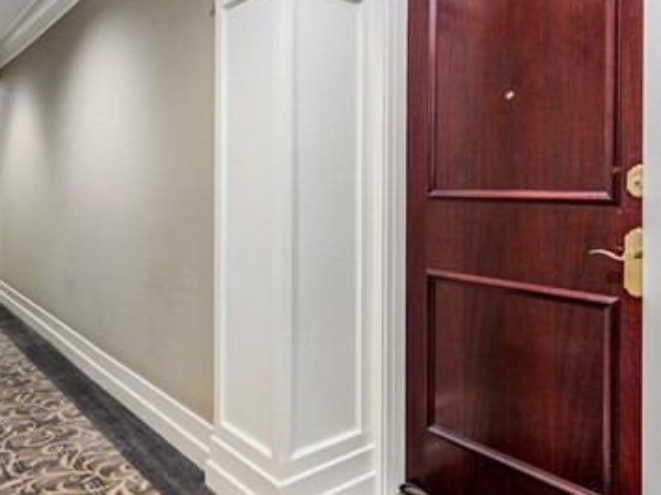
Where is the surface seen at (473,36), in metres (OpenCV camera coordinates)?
(0.46, -0.70, 1.87)

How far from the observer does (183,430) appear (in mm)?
2589

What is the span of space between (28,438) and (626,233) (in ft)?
8.48

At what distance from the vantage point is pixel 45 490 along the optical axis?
2187 mm

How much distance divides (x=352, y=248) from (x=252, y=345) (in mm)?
509

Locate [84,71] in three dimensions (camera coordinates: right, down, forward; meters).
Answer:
(-1.63, -1.16, 3.54)

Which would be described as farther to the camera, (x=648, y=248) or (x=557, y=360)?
(x=557, y=360)

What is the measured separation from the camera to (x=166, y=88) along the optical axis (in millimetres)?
2632

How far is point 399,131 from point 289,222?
547 millimetres

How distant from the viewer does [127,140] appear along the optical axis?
3009 millimetres

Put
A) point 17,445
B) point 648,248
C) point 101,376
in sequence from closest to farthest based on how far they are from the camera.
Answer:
point 648,248
point 17,445
point 101,376

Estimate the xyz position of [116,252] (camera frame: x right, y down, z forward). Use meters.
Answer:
(-1.26, 0.02, 3.23)

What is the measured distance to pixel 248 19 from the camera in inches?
78.1

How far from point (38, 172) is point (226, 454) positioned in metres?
3.31

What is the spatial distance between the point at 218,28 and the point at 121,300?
1747 mm

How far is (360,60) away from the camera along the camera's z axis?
2.06m

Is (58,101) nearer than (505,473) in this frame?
No

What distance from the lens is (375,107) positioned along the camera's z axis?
210 centimetres

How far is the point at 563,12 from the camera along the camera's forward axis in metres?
1.66

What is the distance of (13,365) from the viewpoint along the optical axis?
365 cm

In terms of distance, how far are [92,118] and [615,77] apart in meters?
2.98

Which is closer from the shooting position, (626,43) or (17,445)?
(626,43)

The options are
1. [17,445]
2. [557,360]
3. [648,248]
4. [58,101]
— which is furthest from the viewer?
[58,101]
